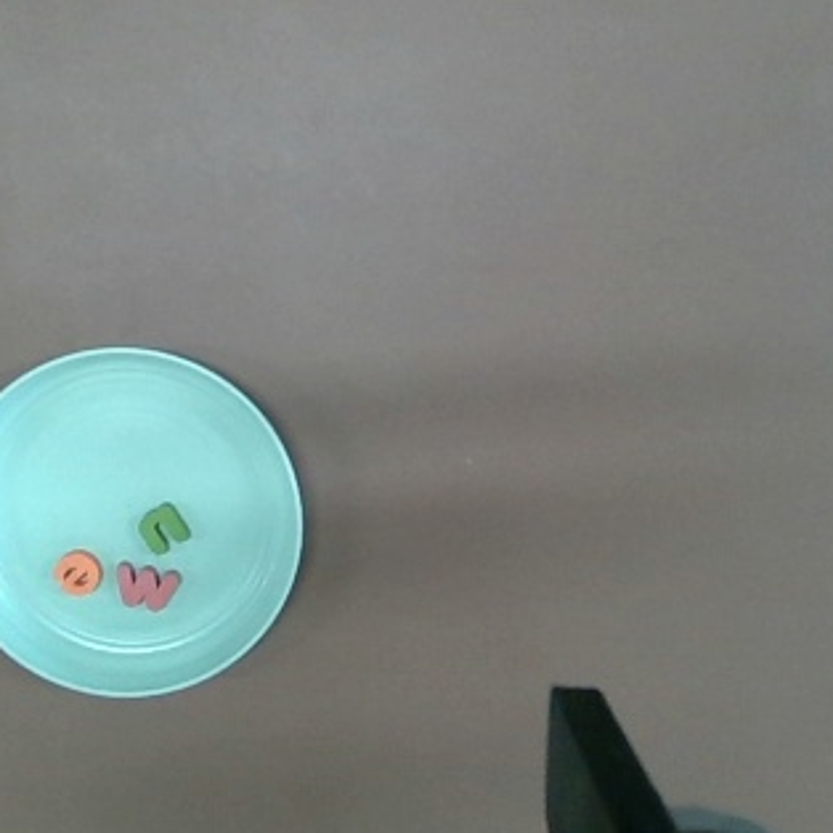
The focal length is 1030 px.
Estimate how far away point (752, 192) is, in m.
0.57
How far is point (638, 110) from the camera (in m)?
0.57
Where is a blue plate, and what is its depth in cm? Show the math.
Location: (123, 513)
Edge pixels: (123, 348), (123, 696)
Span in pixels = 696 − 348 = 348 px
Real span ≈ 19.7 cm
Distance from the camera = focal length × real span ÷ span in pixels = 1030 × 19.7 ÷ 348 = 58.3 cm
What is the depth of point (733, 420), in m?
0.58
